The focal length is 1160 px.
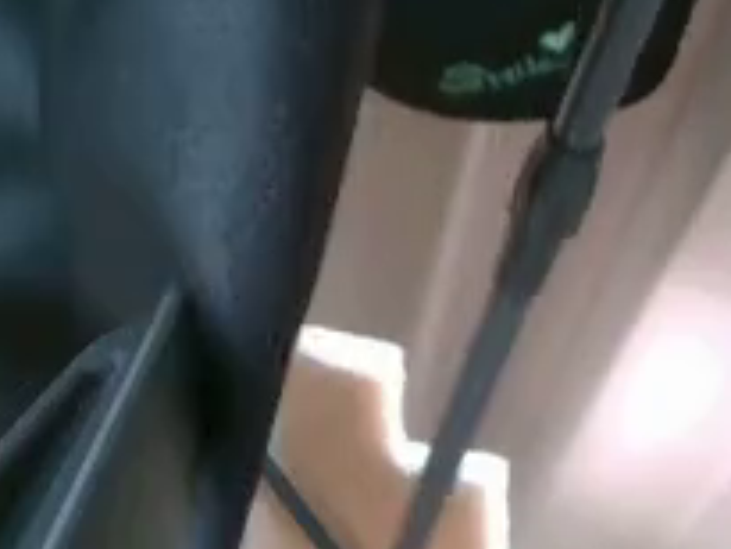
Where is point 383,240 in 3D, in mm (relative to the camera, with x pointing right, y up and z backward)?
(23, 33, -1204)

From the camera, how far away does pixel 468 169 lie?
104.1cm

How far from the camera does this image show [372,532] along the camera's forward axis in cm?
124.2

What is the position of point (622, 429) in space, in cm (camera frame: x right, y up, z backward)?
(22.4, -13.5, -97.7)

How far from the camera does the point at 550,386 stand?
1036mm

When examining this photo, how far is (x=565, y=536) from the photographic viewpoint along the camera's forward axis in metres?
1.127

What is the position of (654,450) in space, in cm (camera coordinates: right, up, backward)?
(24.8, -15.0, -95.4)

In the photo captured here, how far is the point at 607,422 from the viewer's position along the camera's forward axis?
38.84 inches

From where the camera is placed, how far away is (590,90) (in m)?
0.434

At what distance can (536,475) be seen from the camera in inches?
44.00

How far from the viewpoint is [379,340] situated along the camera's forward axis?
4.371ft

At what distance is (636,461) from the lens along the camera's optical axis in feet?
3.208
